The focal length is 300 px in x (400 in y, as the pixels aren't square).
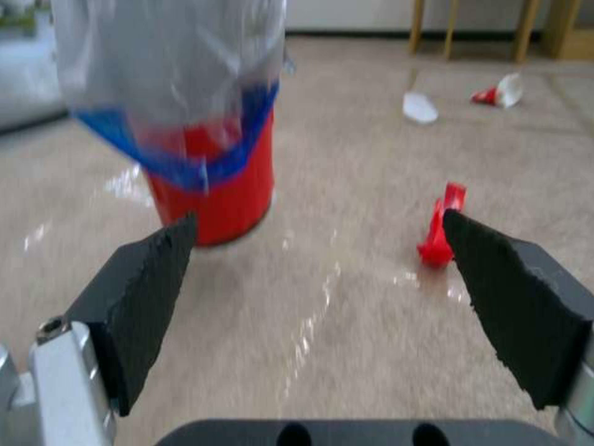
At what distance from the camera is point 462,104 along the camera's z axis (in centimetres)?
102.1

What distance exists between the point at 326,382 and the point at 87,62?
0.34 metres

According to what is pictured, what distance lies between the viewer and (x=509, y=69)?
1296 millimetres

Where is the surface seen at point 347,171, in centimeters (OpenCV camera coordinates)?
(12.1, -9.3, 72.9)

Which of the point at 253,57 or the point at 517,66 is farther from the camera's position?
the point at 517,66

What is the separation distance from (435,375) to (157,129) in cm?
36.1

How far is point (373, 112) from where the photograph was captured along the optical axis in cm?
101.7

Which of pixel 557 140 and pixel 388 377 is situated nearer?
pixel 388 377

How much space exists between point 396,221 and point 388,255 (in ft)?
0.29

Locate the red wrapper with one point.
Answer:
[442, 232]

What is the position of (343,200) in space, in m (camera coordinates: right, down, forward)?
(0.097, -0.036, 0.635)

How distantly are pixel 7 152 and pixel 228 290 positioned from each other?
0.99m

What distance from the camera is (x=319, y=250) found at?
1.735 feet

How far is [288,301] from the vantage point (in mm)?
448

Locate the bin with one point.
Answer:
[210,186]

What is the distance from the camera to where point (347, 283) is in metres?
0.47

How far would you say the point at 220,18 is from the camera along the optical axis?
0.864ft

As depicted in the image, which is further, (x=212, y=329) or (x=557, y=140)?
(x=557, y=140)

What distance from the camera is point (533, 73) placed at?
1.25m
